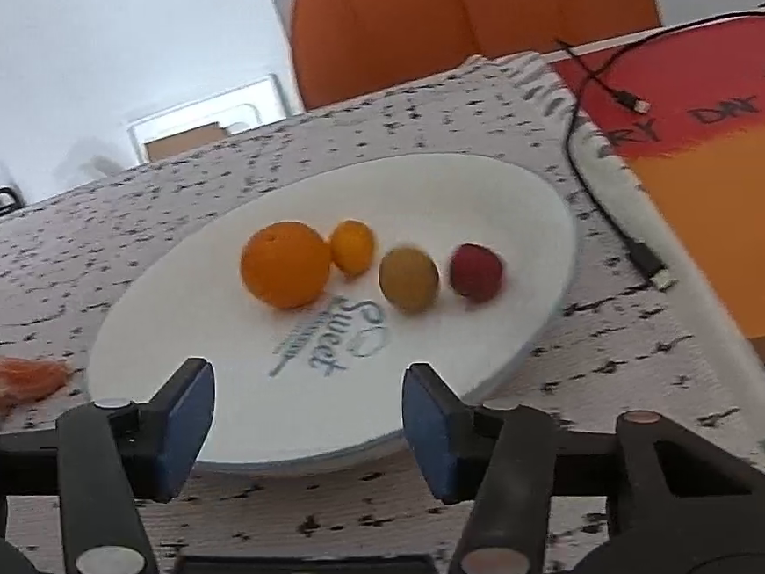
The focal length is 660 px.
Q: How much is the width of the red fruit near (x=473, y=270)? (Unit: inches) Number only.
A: 0.9
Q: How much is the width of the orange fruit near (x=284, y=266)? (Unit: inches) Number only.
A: 1.6
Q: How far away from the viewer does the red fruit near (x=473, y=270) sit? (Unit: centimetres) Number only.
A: 25.0
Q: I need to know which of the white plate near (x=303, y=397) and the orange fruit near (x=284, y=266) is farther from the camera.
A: orange fruit
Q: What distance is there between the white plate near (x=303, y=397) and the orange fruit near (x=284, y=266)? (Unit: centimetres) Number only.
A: 6.5
